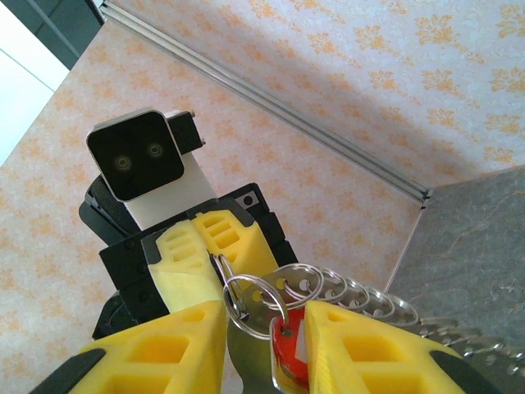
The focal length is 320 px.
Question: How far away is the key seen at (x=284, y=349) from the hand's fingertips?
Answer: Around 0.7 inches

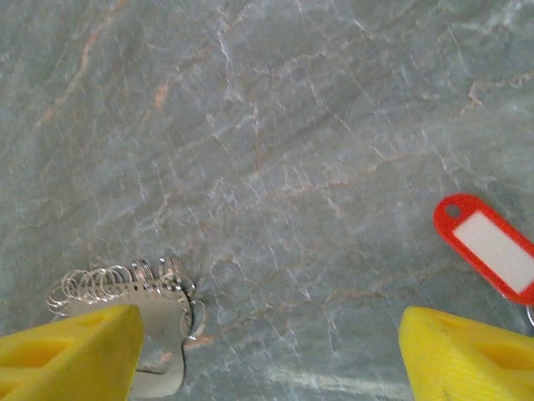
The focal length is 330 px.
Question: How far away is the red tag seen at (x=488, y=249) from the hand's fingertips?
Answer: Around 3.5 inches

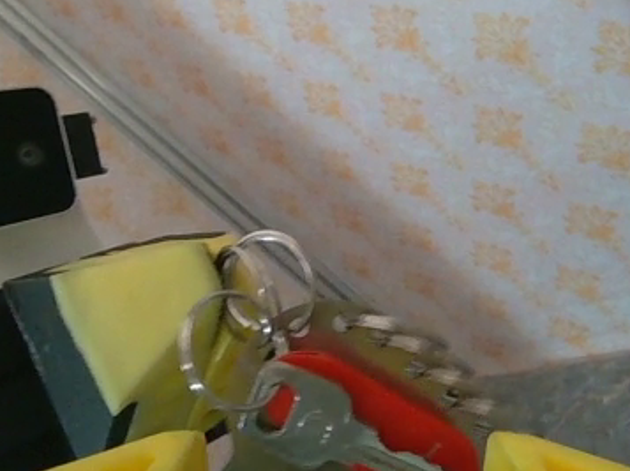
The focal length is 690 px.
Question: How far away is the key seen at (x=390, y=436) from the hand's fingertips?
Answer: Around 1.3 inches

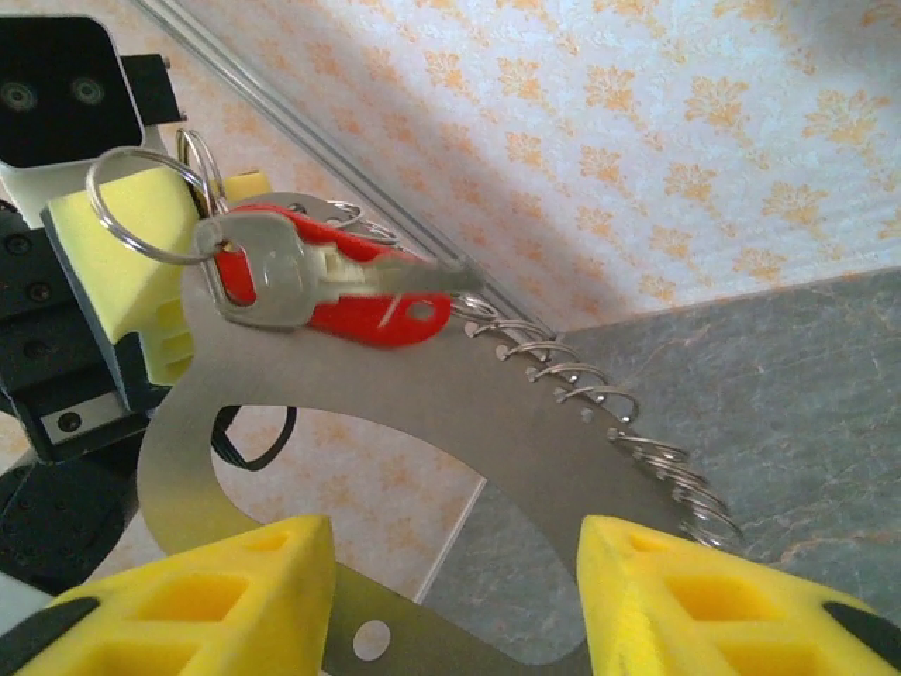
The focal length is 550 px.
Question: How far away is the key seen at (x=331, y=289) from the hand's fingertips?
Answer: Around 2.2 inches

